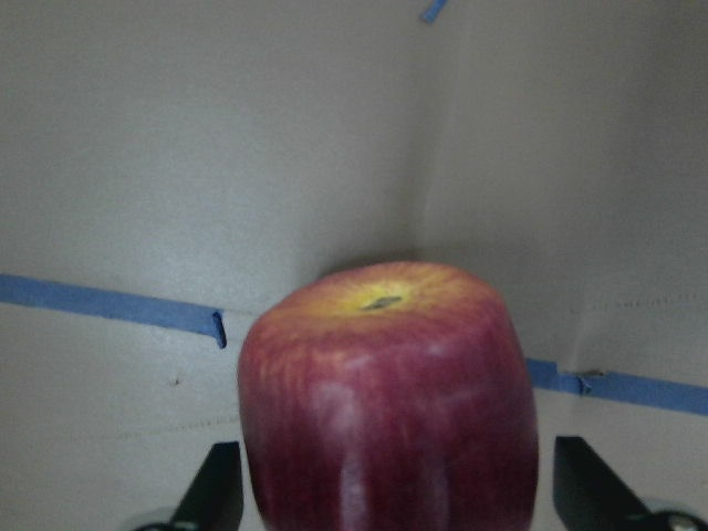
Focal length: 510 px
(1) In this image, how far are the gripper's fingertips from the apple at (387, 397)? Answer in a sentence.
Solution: From the end effector fingertips to the apple at (387, 397) it is 2.2 in.
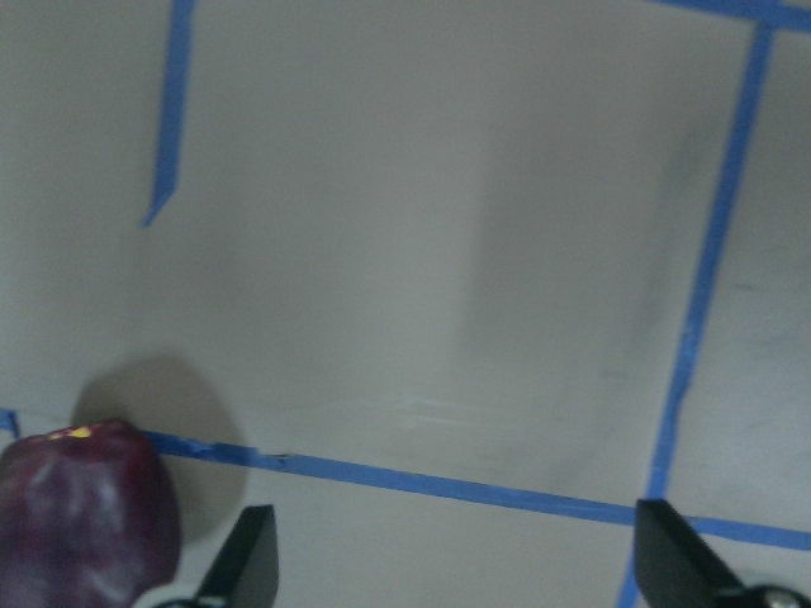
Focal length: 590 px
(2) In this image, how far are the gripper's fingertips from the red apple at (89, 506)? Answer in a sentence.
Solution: From the end effector fingertips to the red apple at (89, 506) it is 5.9 in.
